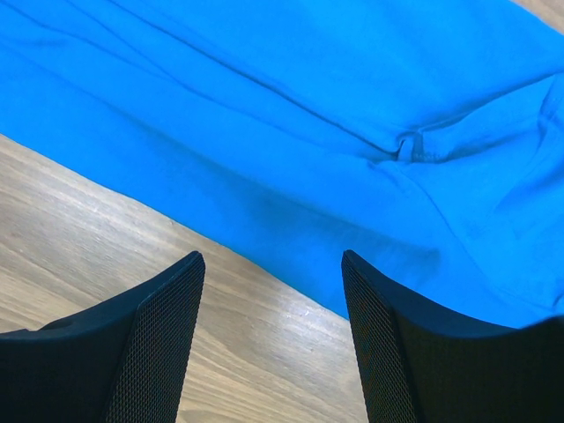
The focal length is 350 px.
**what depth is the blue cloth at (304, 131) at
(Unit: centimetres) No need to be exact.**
20

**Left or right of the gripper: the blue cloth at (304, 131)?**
right

